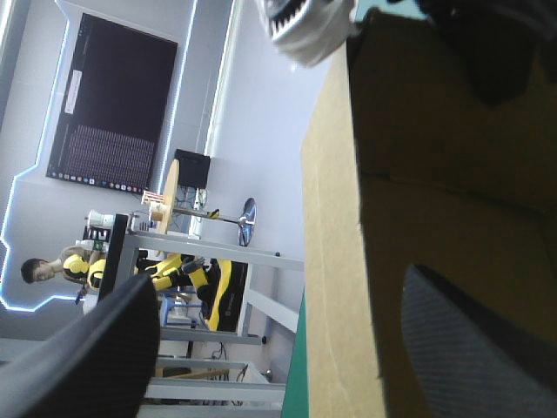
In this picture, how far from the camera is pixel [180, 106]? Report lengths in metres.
approximately 5.79 m

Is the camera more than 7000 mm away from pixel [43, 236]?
no

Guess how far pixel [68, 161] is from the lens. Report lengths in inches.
approximately 212 in

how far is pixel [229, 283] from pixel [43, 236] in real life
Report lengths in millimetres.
approximately 3022 mm

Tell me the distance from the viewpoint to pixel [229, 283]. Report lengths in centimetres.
approximately 348 cm

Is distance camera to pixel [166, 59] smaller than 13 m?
yes

